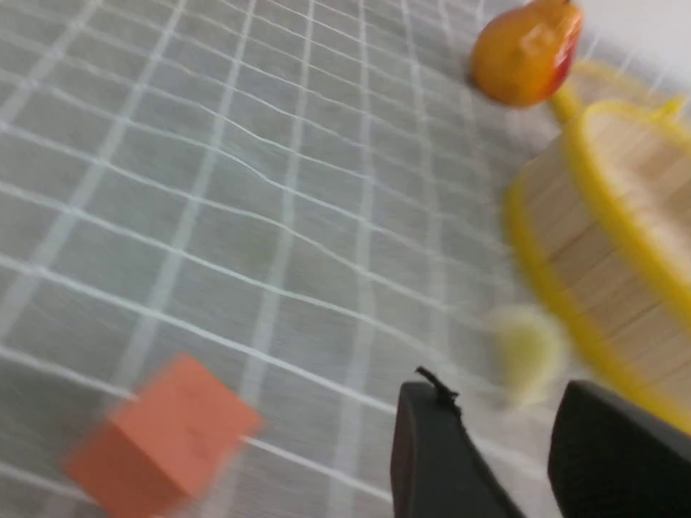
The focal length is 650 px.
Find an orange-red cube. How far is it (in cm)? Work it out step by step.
Pixel: (166, 434)
Edges: (119, 406), (206, 487)
Size in the image = sqrt((206 - 119)^2 + (487 - 406)^2) = 119 px
Real size ≈ 3.1 cm
Distance = focal length * real size / size in the image = 650 * 3.1 / 119 = 16.9 cm
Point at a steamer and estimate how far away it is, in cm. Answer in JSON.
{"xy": [591, 267], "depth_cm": 35.4}
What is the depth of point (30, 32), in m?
0.351
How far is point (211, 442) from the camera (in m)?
0.179
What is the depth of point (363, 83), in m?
0.502
